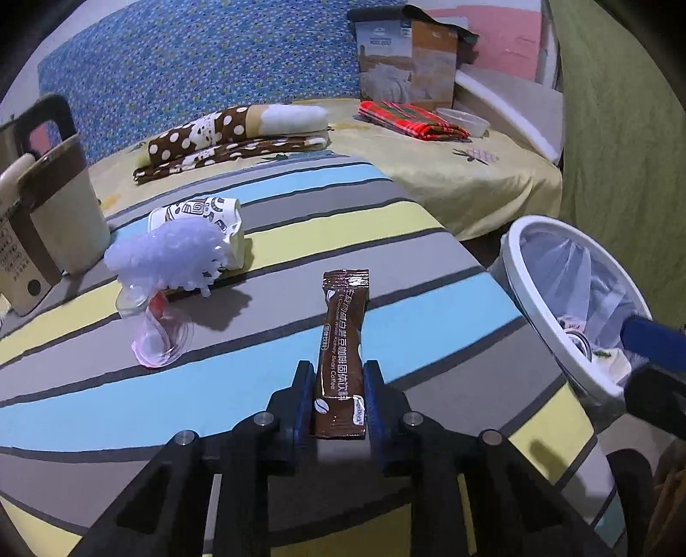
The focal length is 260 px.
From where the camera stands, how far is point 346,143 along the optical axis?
0.571 m

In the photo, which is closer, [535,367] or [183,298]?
[535,367]

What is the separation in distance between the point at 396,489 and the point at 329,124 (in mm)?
913

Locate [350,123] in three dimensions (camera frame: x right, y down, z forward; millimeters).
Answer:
(35, -595, 743)

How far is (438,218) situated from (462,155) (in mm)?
246

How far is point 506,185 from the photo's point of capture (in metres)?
0.552

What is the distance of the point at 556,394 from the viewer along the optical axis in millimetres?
114

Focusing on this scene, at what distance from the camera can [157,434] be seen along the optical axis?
0.323ft

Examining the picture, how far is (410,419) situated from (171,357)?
0.427 feet

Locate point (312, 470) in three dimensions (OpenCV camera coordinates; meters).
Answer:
(-0.012, 0.073, 0.097)

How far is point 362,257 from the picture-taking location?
0.601 ft

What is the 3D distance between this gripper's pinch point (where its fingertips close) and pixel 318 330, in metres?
0.026

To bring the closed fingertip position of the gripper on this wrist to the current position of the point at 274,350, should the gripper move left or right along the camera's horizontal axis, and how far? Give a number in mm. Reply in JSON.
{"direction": "left", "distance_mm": 35}

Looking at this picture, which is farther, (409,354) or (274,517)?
(409,354)

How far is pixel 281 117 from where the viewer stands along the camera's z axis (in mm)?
483

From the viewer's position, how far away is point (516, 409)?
111 millimetres

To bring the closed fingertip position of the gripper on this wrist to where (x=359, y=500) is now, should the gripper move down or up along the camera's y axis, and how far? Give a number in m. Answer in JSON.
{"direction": "down", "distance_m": 0.049}

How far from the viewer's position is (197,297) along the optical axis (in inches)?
6.20

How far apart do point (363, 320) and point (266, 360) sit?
0.058 meters

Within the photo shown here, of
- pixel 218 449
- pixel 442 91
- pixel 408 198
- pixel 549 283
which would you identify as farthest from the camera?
pixel 442 91

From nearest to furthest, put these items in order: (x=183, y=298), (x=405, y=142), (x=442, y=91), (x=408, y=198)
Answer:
(x=183, y=298)
(x=408, y=198)
(x=405, y=142)
(x=442, y=91)

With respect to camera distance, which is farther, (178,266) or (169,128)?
(169,128)

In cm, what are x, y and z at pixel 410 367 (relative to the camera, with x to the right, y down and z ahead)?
(3.6, 3.4, 13.0)

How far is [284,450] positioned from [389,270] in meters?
0.135

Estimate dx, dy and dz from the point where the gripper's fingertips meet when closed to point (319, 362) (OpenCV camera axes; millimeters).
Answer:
(-10, -6, -10)

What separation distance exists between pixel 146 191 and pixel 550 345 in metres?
0.697

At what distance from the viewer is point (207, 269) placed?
122mm
